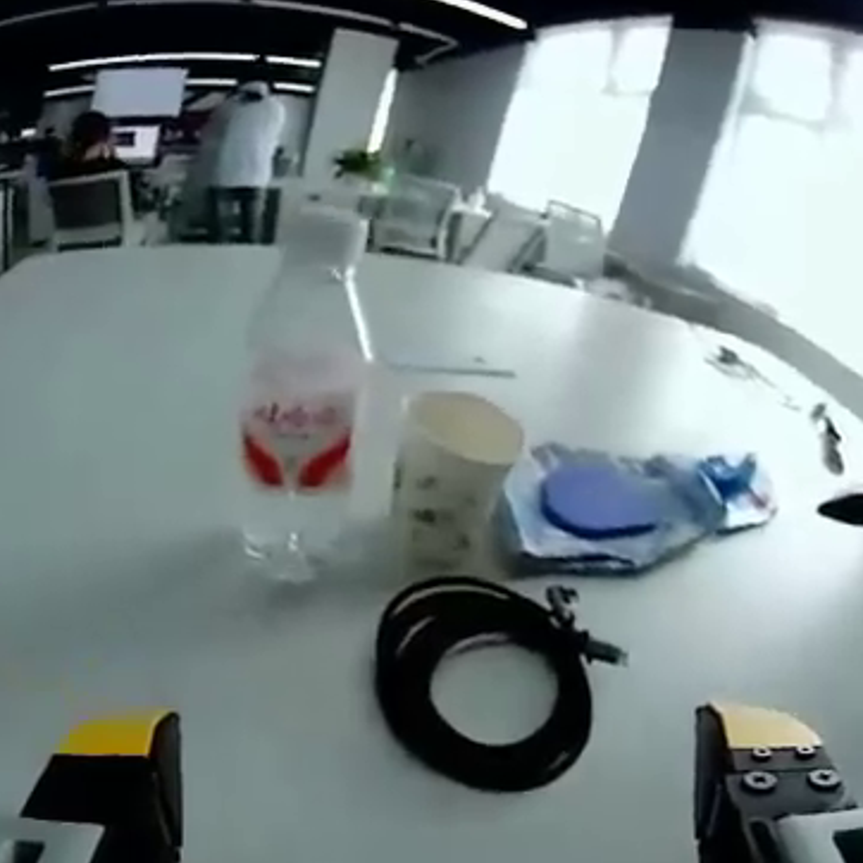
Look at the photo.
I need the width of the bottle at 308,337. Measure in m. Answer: 0.045m
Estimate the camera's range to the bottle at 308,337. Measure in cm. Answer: 18.3cm
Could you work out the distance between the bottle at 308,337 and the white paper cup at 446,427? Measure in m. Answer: 0.122m
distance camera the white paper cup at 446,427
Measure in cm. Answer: 28.8cm
